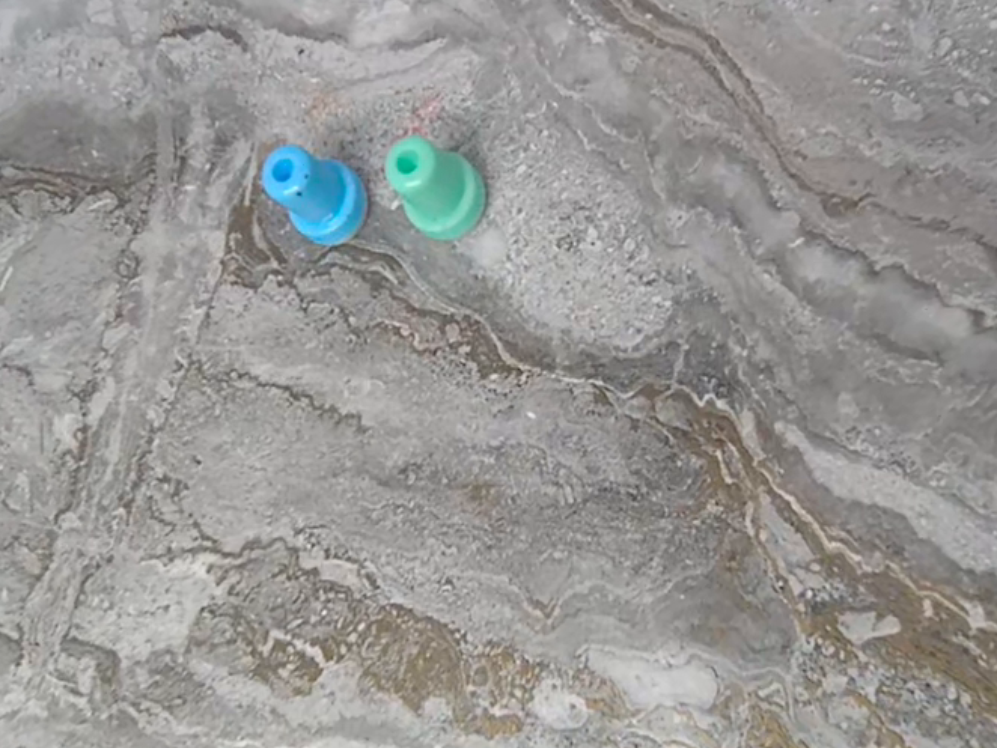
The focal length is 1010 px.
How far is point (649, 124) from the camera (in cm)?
32.6
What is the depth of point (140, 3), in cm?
39.1
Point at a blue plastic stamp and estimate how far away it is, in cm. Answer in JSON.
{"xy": [314, 182], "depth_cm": 32.1}
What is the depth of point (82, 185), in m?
0.383
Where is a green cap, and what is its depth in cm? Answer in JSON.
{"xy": [434, 176], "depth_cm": 30.7}
